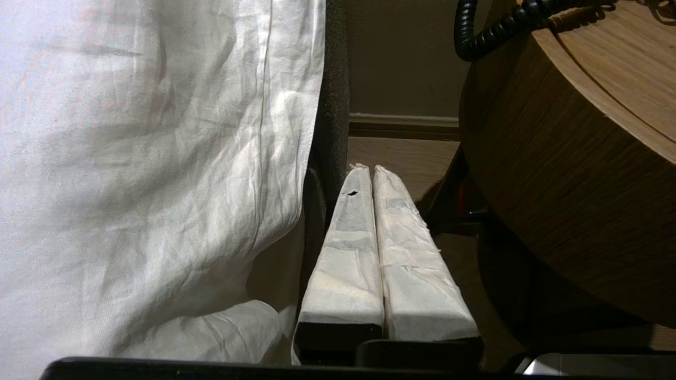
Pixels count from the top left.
**Question:** For this image, determine the depth of point (180,247).
**Answer:** 160mm

**Question:** Is point (253,115) nearer than 510mm to the camera or not? Return a boolean.
**Answer:** true

**Question:** Does the gap between the lens and the white sheet at (148,159) exceed 280mm? Return a boolean.
**Answer:** false

**Question:** Am I right that point (515,27) is closer to the camera than point (20,102), or not? Return a boolean.
**Answer:** false

**Question:** how far is it point (180,247) to the white sheet at (148,159)
**Answer:** 44mm

**Question:** Tell me: point (59,26) or point (263,123), which is nearer the camera?
**Answer:** point (59,26)

